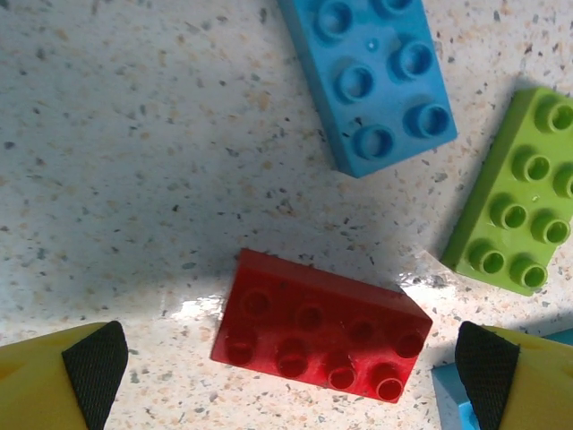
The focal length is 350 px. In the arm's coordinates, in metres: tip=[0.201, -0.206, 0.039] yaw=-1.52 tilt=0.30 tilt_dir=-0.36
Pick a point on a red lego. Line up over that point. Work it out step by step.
Red lego: at (318, 327)
Spot straight below the gripper: (286, 322)
Offset right in the image ≈ 0.010 m
Offset up in the image ≈ -0.002 m
Image right, in the arm's axes = (cos(yaw), sin(yaw)) = (cos(-1.52), sin(-1.52)) = (0.051, -0.999)
Image up, in the arm's axes = (-sin(yaw), cos(yaw)) = (0.999, 0.051)
Move = offset right * image right + offset up * image up = 0.010 * (0.051, -0.999) + (-0.002) * (0.999, 0.051) = (-0.001, -0.010) m
Target = tip + move = (0.201, -0.206) + (-0.001, -0.010) = (0.200, -0.216) m
Length of the move = sqrt((-0.001)^2 + (-0.010)^2) = 0.010 m
Lined up before the move (within 0.02 m)? 0.010 < 0.02, so yes
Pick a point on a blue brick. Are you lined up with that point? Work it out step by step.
Blue brick: at (376, 75)
Spot straight below the gripper: (286, 322)
Offset right in the image ≈ 0.025 m
Offset up in the image ≈ 0.069 m
Image right, in the arm's axes = (cos(yaw), sin(yaw)) = (cos(-1.52), sin(-1.52)) = (0.051, -0.999)
Image up, in the arm's axes = (-sin(yaw), cos(yaw)) = (0.999, 0.051)
Move = offset right * image right + offset up * image up = 0.025 * (0.051, -0.999) + 0.069 * (0.999, 0.051) = (0.070, -0.021) m
Target = tip + move = (0.201, -0.206) + (0.070, -0.021) = (0.271, -0.227) m
Length of the move = sqrt(0.070^2 + (-0.021)^2) = 0.073 m
Lined up (within 0.02 m)? 0.073 >= 0.02, so no
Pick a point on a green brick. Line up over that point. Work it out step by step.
Green brick: at (524, 192)
Spot straight below the gripper: (286, 322)
Offset right in the image ≈ 0.079 m
Offset up in the image ≈ 0.036 m
Image right, in the arm's axes = (cos(yaw), sin(yaw)) = (cos(-1.52), sin(-1.52)) = (0.051, -0.999)
Image up, in the arm's axes = (-sin(yaw), cos(yaw)) = (0.999, 0.051)
Move = offset right * image right + offset up * image up = 0.079 * (0.051, -0.999) + 0.036 * (0.999, 0.051) = (0.040, -0.077) m
Target = tip + move = (0.201, -0.206) + (0.040, -0.077) = (0.241, -0.283) m
Length of the move = sqrt(0.040^2 + (-0.077)^2) = 0.087 m
Lined up before the move (within 0.02 m)? 0.087 >= 0.02, so no
